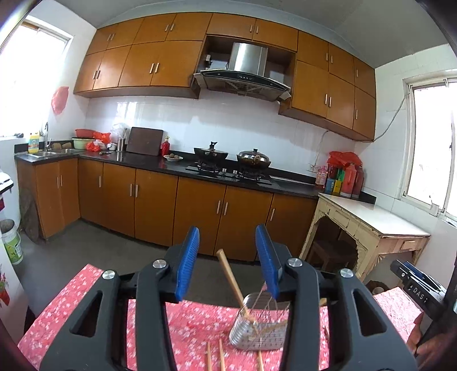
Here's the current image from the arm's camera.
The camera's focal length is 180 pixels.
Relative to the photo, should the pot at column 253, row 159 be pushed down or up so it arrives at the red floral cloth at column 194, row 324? down
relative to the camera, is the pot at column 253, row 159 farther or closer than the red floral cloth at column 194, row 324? farther
